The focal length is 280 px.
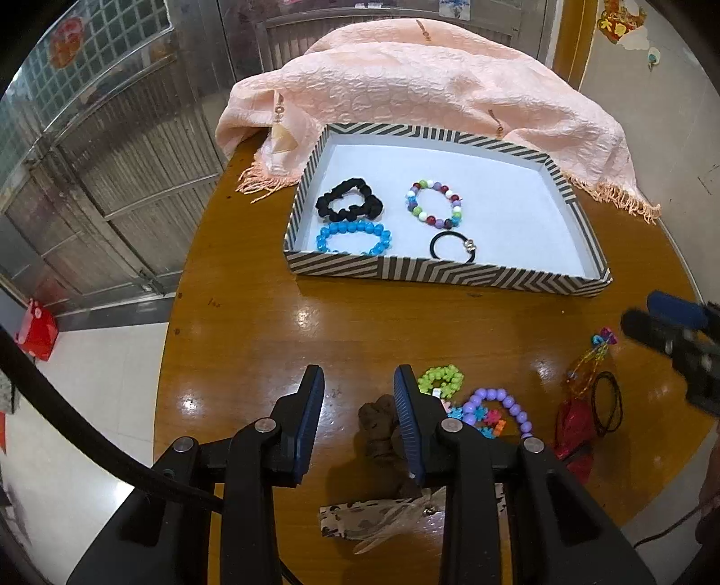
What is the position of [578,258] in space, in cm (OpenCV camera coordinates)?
(26.0, -5.3, 25.3)

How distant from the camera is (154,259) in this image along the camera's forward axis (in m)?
1.00

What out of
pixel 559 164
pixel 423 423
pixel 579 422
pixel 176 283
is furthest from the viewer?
pixel 176 283

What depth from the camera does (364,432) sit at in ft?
0.61

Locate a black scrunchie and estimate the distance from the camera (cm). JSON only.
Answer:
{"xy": [349, 200], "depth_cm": 29.0}

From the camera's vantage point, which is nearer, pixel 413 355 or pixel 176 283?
pixel 413 355

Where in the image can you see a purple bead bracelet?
(506,402)

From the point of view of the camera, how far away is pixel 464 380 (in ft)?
0.66

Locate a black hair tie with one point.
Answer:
[452,246]

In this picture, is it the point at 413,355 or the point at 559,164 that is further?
the point at 559,164

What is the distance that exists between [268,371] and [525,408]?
21.3 centimetres

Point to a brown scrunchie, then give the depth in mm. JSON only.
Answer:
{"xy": [380, 423], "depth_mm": 169}

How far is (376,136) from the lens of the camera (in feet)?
1.08

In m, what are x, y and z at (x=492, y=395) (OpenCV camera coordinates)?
(0.099, 0.071, 0.184)

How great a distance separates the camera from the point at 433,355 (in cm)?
21.2

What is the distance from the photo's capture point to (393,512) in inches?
5.30

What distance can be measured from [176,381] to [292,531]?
0.16m

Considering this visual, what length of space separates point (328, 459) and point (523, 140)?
0.52m

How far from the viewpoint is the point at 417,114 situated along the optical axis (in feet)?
1.10

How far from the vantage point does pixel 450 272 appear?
0.719ft

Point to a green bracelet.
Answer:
[441, 380]

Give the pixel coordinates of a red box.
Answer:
(38, 333)

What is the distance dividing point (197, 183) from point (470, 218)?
84.1 cm
